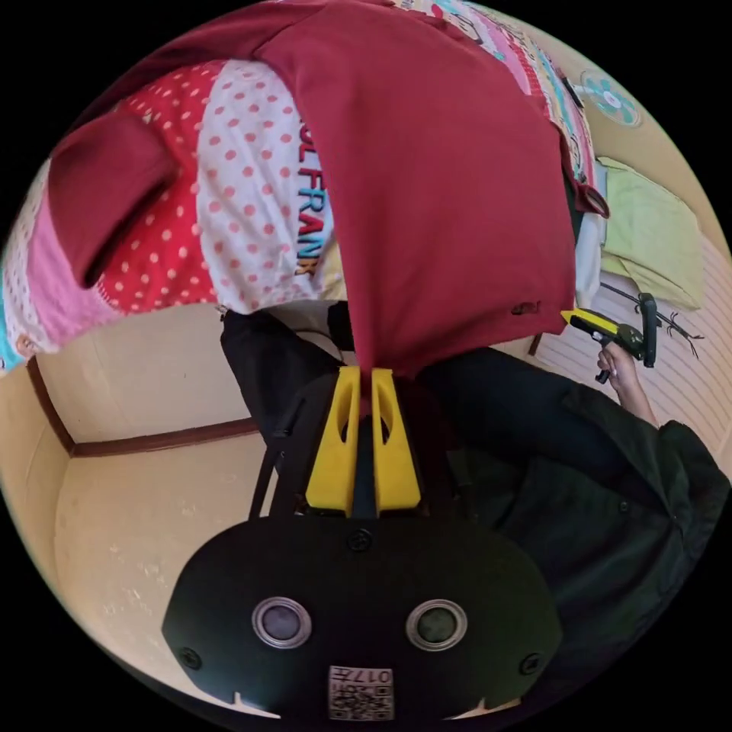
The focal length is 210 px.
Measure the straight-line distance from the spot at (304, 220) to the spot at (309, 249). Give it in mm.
24mm

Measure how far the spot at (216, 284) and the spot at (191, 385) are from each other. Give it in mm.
797mm

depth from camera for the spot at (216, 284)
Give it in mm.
140mm

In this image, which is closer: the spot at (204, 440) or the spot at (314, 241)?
the spot at (314, 241)

